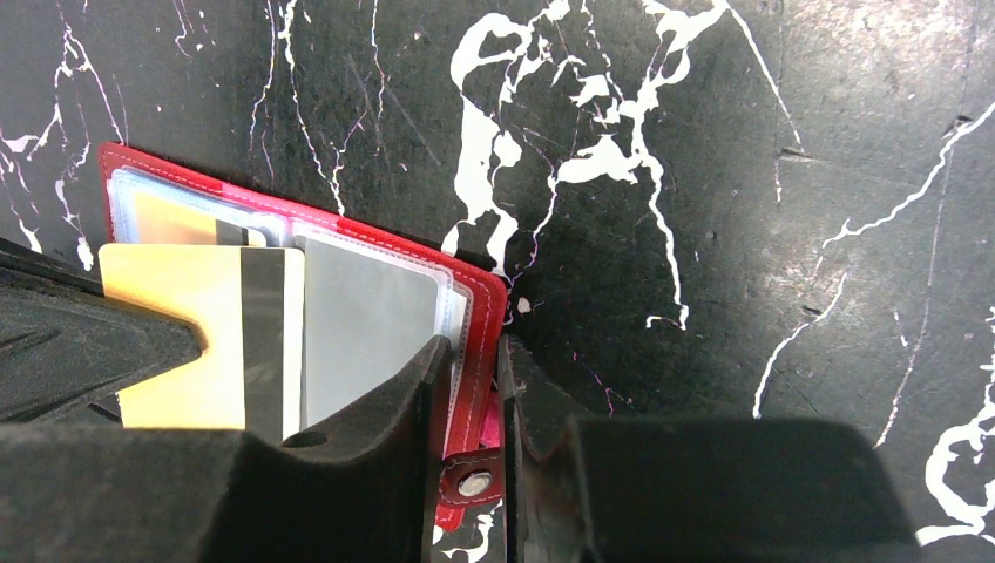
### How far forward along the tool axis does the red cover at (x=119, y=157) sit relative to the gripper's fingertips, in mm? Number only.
68

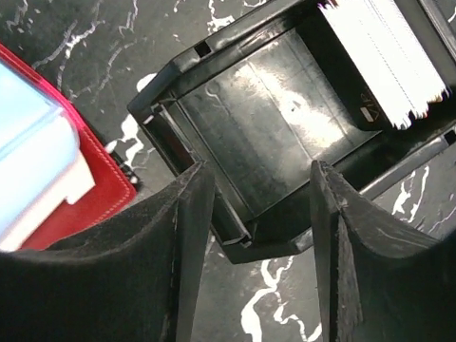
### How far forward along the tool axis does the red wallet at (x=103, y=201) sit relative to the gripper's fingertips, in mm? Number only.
53

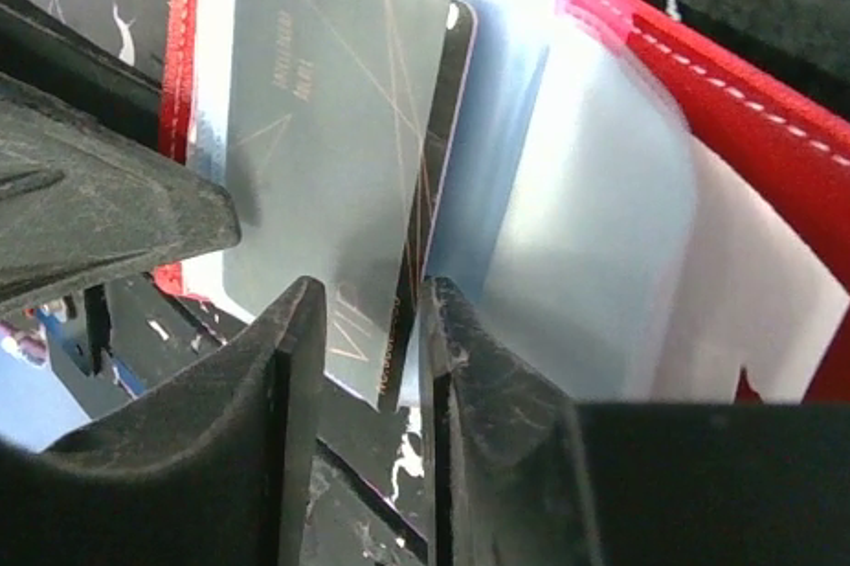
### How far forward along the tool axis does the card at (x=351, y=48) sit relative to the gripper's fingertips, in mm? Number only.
26

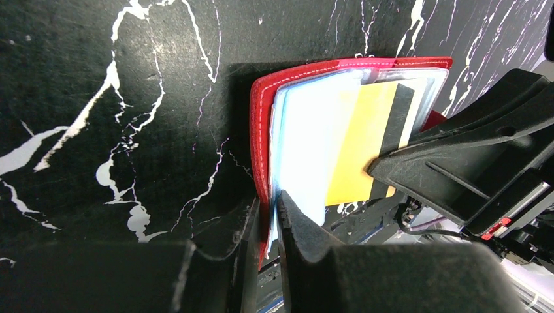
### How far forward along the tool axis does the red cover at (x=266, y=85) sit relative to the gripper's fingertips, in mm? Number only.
6

